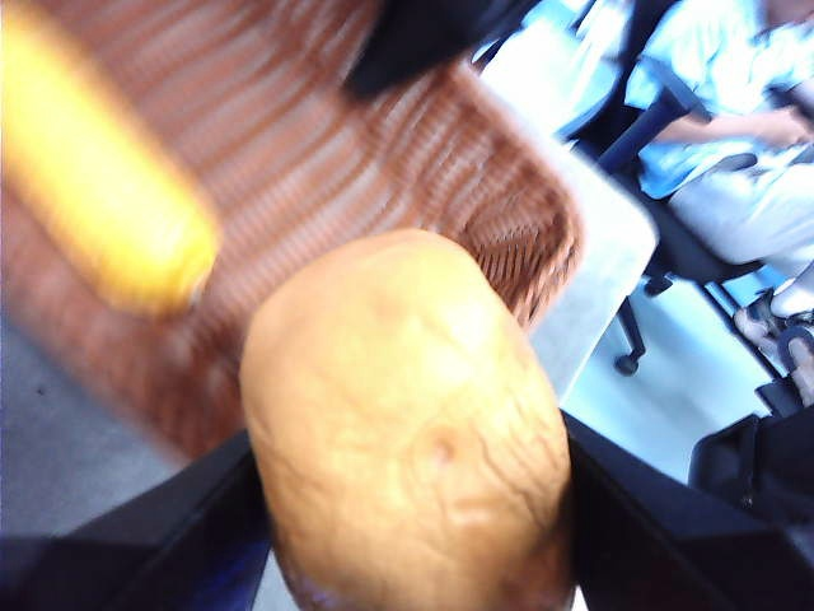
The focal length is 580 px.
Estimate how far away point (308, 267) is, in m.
0.126
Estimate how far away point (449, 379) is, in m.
0.107
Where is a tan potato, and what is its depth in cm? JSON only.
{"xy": [407, 434], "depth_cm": 10.8}
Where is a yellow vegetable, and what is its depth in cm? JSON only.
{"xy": [89, 178], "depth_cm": 21.4}
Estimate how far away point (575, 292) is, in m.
0.571
